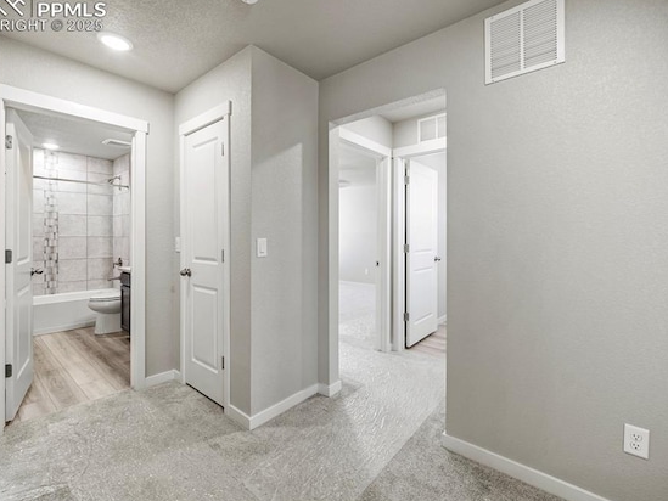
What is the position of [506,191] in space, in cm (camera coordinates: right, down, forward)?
(92, -31, 176)

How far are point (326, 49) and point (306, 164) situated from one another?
0.79m

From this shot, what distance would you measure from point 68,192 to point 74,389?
3.42 meters

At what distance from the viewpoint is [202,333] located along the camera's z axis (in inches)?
106

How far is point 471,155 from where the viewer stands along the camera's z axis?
1.87 metres

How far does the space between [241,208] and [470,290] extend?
5.05 ft

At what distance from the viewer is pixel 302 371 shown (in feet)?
8.59

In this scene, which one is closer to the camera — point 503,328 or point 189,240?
point 503,328

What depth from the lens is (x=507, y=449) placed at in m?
1.78

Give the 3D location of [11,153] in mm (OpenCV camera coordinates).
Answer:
(-2133, -641, 2281)

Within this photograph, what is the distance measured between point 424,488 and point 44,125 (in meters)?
4.91

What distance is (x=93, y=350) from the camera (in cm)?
376

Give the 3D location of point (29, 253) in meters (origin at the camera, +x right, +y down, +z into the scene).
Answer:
(-2.48, 0.02, 2.82)

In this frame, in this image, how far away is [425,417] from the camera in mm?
2336

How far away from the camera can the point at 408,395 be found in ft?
8.73

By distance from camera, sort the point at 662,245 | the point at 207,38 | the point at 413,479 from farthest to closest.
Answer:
the point at 207,38
the point at 413,479
the point at 662,245

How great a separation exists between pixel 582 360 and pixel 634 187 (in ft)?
2.67

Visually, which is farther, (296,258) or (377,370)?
(377,370)

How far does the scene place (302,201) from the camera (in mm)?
2579

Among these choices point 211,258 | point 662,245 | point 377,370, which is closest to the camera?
point 662,245

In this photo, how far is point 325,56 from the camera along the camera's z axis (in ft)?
7.56

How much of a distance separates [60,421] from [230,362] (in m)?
1.16

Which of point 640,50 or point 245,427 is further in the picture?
point 245,427
